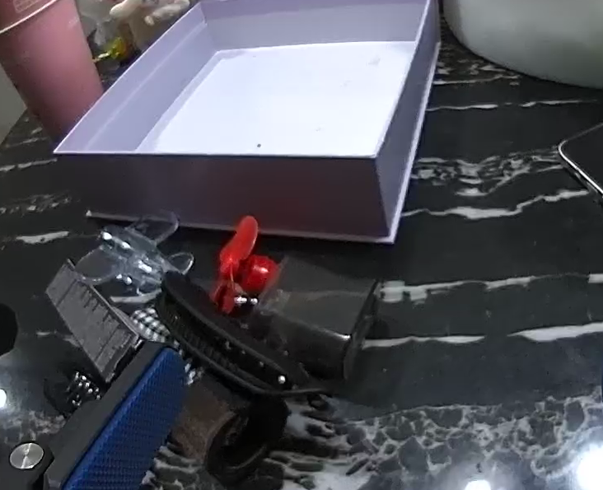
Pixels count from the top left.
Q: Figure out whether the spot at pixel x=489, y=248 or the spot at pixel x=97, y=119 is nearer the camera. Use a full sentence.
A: Between the spot at pixel x=97, y=119 and the spot at pixel x=489, y=248, the lens is nearest to the spot at pixel x=489, y=248.
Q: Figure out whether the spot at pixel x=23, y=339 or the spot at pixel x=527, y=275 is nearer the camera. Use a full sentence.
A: Between the spot at pixel x=527, y=275 and the spot at pixel x=23, y=339, the lens is nearest to the spot at pixel x=527, y=275.
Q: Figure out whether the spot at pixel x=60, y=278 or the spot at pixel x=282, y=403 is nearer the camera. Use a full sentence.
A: Between the spot at pixel x=282, y=403 and the spot at pixel x=60, y=278, the lens is nearest to the spot at pixel x=282, y=403.
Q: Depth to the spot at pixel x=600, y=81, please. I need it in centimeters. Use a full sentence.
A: The distance from the camera to the spot at pixel x=600, y=81 is 30.1 centimeters.
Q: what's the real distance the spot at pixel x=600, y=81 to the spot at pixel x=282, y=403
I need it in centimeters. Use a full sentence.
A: In the real scene, the spot at pixel x=600, y=81 and the spot at pixel x=282, y=403 are separated by 30.1 centimeters, point to point.
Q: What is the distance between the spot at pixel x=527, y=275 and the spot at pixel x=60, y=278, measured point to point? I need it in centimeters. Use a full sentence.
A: Going straight from the spot at pixel x=527, y=275 to the spot at pixel x=60, y=278 covers 25.8 centimeters.
